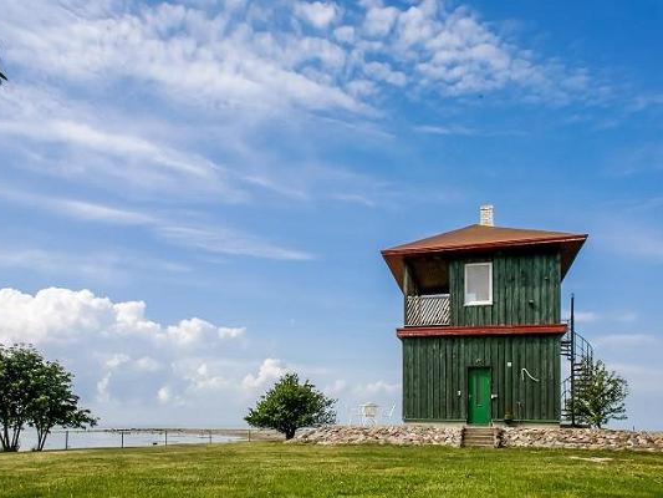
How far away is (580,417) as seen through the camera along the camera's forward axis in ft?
104

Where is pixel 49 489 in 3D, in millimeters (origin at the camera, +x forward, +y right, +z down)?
(15794, -5947, 5072)

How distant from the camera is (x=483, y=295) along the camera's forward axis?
31219mm

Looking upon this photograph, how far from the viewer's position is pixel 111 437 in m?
43.3

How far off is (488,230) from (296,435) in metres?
12.4

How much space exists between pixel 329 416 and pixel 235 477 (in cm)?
2124

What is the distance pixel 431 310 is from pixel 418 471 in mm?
14630

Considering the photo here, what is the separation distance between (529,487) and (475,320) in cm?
1625

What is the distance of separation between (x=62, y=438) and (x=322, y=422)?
534 inches

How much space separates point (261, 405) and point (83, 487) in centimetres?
2079

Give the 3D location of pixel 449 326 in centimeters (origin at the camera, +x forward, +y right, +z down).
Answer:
(3119, 495, 326)

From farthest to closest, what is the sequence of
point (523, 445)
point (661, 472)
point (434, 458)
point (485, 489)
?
point (523, 445) > point (434, 458) > point (661, 472) > point (485, 489)

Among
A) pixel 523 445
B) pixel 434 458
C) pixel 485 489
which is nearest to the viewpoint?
pixel 485 489

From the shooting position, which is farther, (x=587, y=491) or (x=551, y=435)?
(x=551, y=435)

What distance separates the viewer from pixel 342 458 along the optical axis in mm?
22388

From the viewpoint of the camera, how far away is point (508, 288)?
101 feet

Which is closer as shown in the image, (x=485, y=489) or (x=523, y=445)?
(x=485, y=489)

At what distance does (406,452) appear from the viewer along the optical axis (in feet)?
81.6

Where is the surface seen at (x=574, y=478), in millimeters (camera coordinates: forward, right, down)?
(16605, 5420, 5129)

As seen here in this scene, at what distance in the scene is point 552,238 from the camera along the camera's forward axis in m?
29.9

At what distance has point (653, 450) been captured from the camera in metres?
26.0

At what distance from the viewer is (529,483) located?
15512 mm

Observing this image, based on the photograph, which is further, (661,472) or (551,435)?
(551,435)
